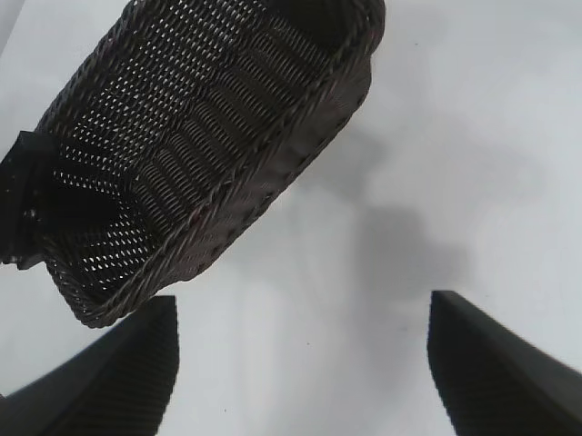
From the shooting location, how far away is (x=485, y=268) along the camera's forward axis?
1.002ft

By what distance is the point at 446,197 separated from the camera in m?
0.329

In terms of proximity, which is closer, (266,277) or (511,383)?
(511,383)

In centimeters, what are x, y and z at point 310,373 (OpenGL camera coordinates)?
(1.2, -11.9, -33.5)

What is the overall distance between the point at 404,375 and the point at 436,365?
20.7cm

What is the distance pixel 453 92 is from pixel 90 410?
13.22 inches

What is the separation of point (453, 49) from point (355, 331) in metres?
0.225

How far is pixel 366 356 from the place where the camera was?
321 millimetres

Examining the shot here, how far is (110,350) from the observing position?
0.296 feet

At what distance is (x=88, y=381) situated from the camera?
79 mm

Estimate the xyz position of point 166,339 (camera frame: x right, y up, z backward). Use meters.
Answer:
(-0.030, -0.031, -0.112)

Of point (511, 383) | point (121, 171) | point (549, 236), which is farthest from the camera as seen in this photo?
point (121, 171)

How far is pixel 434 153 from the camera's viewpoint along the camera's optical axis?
0.342 meters

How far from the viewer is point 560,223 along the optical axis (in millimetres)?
295

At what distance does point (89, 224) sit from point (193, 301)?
10.4cm

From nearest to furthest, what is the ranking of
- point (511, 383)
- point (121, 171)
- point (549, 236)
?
point (511, 383) → point (549, 236) → point (121, 171)

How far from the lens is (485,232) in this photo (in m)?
0.312

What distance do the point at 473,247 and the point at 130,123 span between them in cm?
29.0

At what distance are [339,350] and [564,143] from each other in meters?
0.205

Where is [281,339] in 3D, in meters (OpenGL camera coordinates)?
(-0.009, -0.099, -0.352)

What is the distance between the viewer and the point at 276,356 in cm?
34.9
